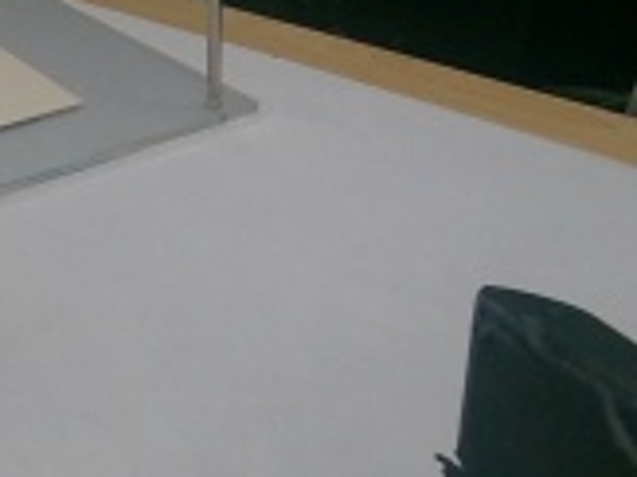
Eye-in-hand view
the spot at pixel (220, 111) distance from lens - 15.4 in.
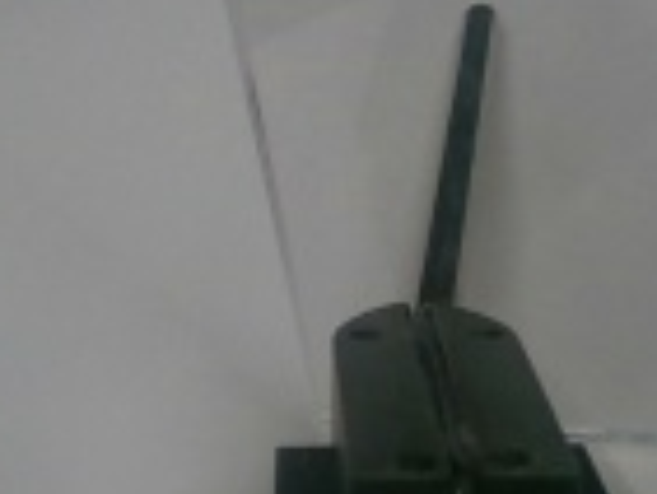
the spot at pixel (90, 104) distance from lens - 6.3 in.
